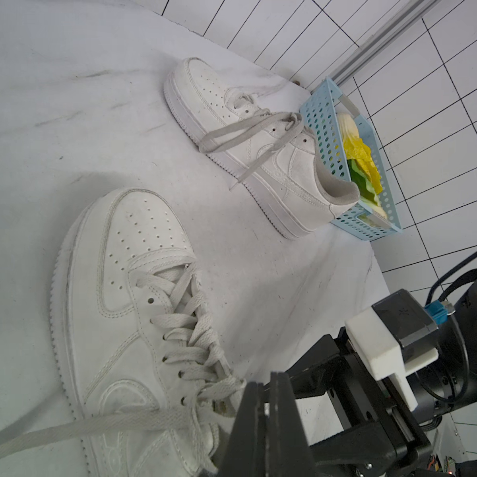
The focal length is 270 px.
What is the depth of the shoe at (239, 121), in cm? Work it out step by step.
Actual size: about 26.1 cm
Opposite edges: (181, 62), (334, 218)
Apparent size = sqrt((334 - 181)^2 + (218 - 62)^2) = 219 px
Depth = focal length * actual size / apparent size = 270 * 26.1 / 219 = 32.2 cm
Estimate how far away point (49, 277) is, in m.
0.20
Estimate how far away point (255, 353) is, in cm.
30.8
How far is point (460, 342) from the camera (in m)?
0.19
